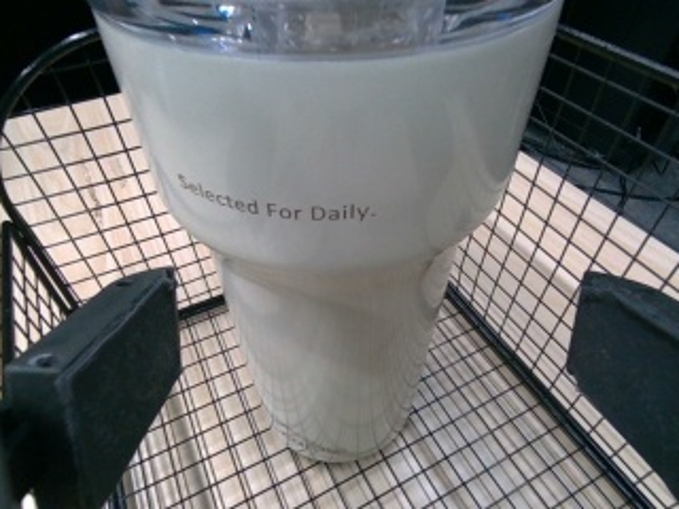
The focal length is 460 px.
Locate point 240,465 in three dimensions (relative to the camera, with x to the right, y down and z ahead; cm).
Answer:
(-4.6, 9.9, 21.4)

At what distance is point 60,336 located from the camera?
6.6 centimetres

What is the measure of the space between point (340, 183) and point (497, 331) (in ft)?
0.705

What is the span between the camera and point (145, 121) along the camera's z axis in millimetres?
90

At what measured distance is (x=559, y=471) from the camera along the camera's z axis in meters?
0.213

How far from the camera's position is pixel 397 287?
0.118 meters

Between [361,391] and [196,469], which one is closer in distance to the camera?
[361,391]

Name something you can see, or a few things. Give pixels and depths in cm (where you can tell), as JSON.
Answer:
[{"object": "basket", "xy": [561, 96]}, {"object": "tumbler", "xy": [325, 255], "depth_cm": 9.5}]

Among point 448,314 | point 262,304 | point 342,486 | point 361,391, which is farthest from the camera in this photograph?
point 448,314

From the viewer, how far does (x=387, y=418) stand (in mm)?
186

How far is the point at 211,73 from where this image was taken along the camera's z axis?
7.1 cm

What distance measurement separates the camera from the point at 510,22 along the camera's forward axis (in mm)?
74

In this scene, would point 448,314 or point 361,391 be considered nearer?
point 361,391

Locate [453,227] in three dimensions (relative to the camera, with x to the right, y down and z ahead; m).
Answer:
(0.024, -0.006, 0.100)

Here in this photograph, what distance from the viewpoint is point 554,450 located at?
220 mm

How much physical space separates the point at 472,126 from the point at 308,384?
0.104 meters

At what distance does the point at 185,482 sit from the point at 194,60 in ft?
0.652

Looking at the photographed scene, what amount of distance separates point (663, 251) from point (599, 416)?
0.492 feet
